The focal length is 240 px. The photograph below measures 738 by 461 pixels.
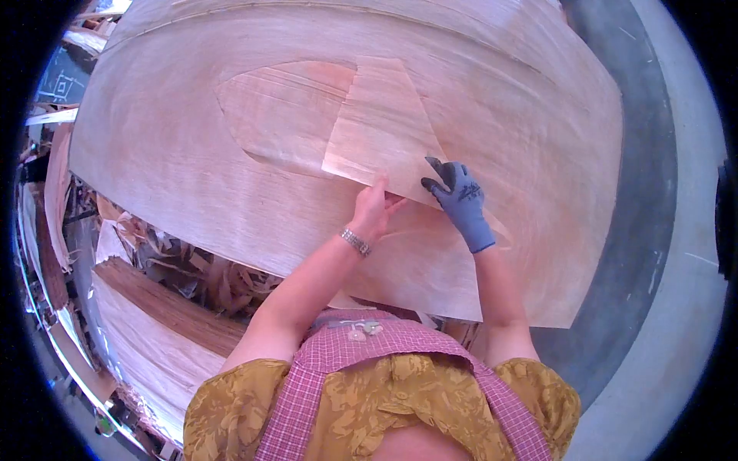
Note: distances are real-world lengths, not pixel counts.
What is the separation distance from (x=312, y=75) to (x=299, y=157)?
0.189 metres

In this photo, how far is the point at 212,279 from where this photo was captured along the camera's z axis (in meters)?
1.119

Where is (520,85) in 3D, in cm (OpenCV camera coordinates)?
(42.9, -39.6, 50.8)

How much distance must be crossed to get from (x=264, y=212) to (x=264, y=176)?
0.079m

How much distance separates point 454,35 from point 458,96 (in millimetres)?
223

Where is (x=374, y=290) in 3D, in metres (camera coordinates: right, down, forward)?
(0.002, 0.168, 0.557)

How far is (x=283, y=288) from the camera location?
335mm

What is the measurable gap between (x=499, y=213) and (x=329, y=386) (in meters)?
0.554

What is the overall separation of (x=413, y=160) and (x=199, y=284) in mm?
1406

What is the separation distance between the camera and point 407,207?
51.6 cm

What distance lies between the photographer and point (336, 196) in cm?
49.9

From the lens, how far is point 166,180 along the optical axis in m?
0.435

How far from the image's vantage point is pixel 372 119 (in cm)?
46.7

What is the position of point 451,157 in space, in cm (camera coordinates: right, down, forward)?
(17.8, -14.6, 50.6)

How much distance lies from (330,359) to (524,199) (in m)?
0.610

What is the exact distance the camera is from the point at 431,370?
0.660 ft

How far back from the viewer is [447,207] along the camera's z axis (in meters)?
0.433

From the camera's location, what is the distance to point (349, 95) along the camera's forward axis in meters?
0.453
